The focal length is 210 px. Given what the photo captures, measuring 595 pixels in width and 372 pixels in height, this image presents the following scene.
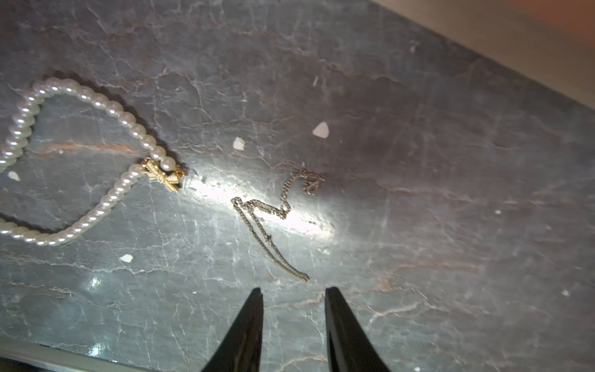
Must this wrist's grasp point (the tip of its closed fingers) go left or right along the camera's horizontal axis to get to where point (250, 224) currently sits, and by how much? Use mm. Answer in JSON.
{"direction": "left", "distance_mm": 29}

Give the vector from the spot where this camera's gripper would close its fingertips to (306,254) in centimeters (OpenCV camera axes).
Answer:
(0.9, -0.3, 5.2)

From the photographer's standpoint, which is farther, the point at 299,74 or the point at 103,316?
the point at 103,316

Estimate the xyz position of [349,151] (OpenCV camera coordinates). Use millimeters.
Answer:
(33, -17, 123)

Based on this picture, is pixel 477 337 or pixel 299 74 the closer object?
pixel 299 74

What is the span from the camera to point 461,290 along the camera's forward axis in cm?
15.7

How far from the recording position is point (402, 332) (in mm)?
171

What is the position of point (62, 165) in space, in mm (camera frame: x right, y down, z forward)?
(-141, -9, 127)

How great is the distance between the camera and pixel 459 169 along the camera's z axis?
0.126 m

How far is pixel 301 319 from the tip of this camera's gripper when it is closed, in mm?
89

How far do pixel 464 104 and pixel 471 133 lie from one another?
0.054ft

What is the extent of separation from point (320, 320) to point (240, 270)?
0.076 metres

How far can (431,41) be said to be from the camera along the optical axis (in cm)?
10.4

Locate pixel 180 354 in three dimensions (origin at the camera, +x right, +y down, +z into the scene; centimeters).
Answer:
(-9.9, 14.0, 18.1)

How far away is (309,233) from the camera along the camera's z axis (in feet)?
0.464

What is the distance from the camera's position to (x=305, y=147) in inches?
4.82

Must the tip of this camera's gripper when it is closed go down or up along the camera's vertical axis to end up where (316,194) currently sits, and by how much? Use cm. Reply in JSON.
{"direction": "up", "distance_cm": 4.3}

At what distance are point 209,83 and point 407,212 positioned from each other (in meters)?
0.139

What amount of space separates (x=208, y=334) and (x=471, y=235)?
21.1cm

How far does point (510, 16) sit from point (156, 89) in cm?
17.9

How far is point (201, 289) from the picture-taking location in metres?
0.157

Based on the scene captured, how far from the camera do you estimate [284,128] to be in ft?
0.391

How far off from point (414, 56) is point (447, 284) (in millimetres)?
149

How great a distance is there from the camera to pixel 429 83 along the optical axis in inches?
4.37

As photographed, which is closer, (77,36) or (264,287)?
(77,36)
